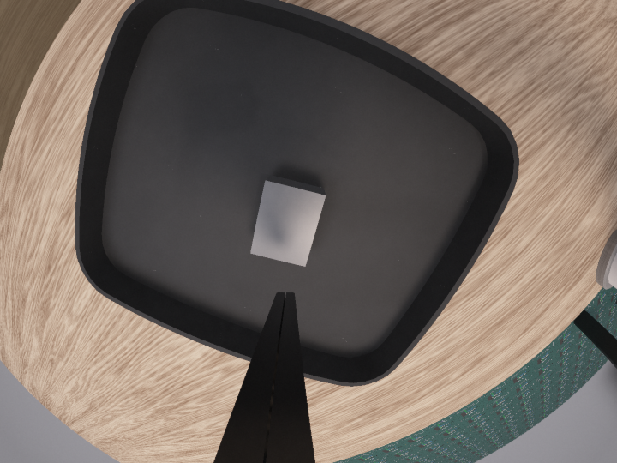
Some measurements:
Along the camera's viewing axis, the tray at x=297, y=119 is 6.3 inches out.
Along the camera's viewing axis, the block at x=287, y=219 is 6.4 inches out.
Along the camera's viewing axis, the point at x=440, y=436 is 66.5 inches out.
